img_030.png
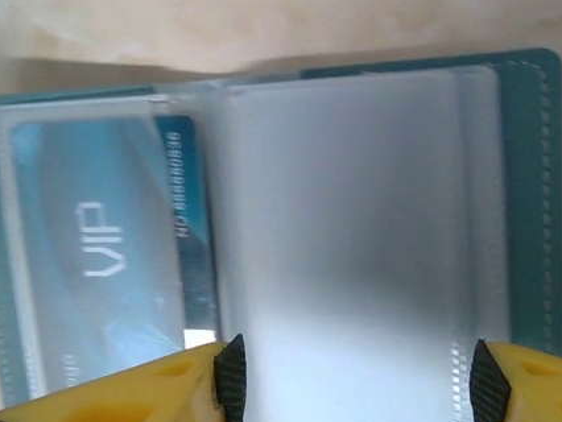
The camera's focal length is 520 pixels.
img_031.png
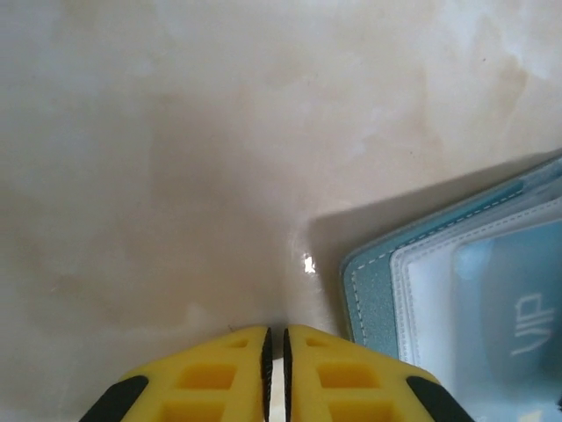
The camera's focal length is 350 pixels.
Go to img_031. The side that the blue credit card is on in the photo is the right.
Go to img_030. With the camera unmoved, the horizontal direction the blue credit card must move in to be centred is right.
